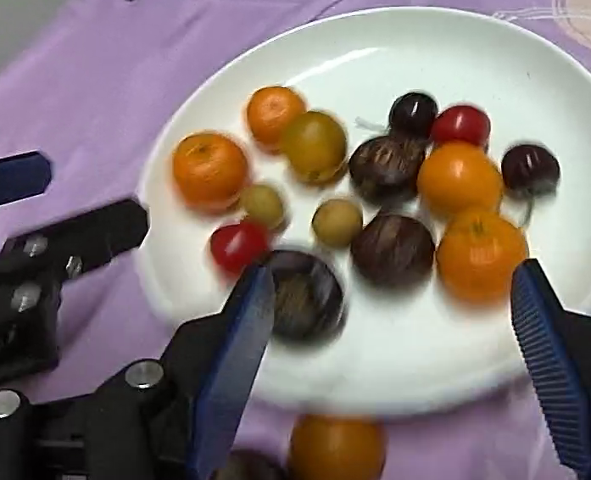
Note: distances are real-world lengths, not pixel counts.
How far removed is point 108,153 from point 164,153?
0.084 metres

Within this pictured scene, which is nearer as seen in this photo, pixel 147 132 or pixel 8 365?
pixel 8 365

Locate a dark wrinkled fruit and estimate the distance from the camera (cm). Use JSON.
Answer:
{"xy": [391, 248], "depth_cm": 22.4}

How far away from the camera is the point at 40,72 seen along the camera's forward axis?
46.0cm

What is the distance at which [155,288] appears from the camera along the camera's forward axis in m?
0.237

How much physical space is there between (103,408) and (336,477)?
12.9cm

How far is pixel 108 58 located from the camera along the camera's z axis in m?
0.443

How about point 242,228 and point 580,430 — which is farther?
point 242,228

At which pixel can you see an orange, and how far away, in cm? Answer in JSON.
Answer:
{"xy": [482, 253], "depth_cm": 20.0}

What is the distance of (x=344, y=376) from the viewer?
8.58 inches

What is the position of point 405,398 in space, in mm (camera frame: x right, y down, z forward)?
(37, 58, 181)

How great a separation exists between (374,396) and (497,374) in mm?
45

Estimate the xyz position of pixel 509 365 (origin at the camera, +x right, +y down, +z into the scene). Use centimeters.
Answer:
(7.5, 4.8, 17.7)

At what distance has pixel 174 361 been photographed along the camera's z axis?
9.3 centimetres

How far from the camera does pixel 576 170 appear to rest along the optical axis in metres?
0.235

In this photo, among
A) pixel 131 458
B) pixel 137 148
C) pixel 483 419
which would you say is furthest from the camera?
pixel 137 148

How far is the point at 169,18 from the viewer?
1.484 feet

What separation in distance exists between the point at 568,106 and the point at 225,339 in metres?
0.238

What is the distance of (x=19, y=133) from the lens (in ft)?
1.328
